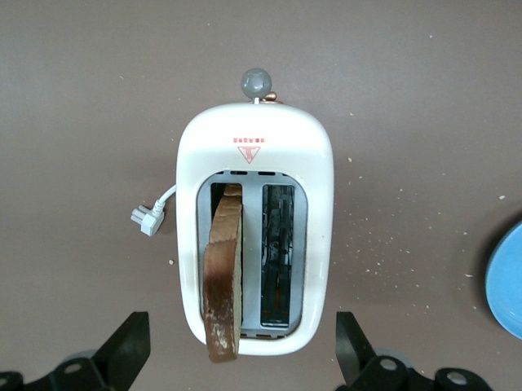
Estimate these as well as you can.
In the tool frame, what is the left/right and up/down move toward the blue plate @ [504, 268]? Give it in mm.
It's 321 mm to the right and 49 mm down.
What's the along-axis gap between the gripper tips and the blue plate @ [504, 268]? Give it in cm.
23.8 cm more.
